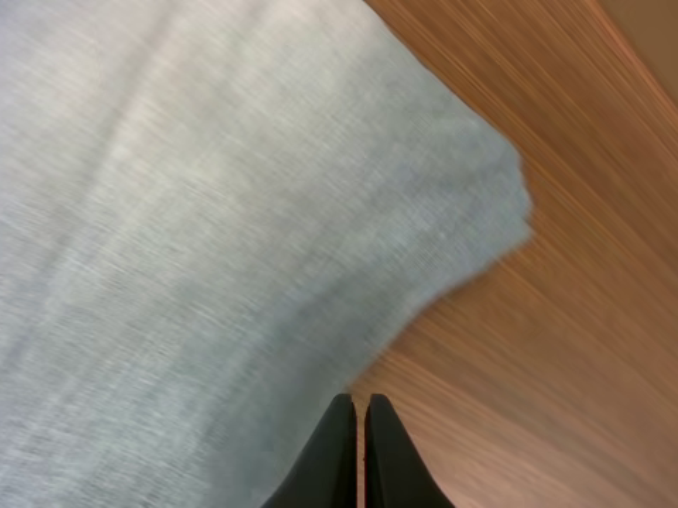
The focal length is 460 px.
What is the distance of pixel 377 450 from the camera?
0.225 ft

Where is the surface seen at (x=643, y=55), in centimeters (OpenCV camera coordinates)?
(19.5, -12.7, 28.0)

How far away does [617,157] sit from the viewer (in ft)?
0.88

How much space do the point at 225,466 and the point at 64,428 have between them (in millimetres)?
49

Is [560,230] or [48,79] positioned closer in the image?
[48,79]

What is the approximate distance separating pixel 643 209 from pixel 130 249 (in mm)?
287

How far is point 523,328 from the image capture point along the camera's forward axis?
23.5 cm

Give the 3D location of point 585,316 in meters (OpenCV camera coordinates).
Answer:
(0.140, 0.036, 0.252)

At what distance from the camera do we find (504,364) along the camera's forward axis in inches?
9.02

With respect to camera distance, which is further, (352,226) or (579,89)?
(579,89)

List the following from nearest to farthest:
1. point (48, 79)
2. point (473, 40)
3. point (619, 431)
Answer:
point (48, 79) → point (473, 40) → point (619, 431)

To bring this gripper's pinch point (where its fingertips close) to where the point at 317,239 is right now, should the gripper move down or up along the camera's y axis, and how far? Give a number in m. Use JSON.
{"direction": "up", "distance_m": 0.039}

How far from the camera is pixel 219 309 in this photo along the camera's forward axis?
0.15 meters

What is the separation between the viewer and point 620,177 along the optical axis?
269 mm

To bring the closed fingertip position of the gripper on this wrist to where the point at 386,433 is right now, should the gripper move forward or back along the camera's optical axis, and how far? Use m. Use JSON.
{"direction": "back", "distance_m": 0.021}

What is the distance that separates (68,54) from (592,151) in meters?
0.26

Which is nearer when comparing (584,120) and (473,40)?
(473,40)

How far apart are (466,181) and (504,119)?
0.09m

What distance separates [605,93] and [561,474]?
223mm

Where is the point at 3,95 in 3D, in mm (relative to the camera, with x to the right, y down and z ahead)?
(-98, -47, 140)

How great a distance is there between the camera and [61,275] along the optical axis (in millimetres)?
140

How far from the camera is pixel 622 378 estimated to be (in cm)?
26.0

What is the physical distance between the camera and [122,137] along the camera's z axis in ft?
0.49

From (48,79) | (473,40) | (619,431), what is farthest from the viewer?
(619,431)

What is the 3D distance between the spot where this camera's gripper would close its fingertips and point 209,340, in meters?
0.07

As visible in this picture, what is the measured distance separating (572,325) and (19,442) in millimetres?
248

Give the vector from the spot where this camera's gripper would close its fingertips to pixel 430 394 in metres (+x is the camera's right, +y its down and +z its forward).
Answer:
(0.038, 0.032, 0.117)
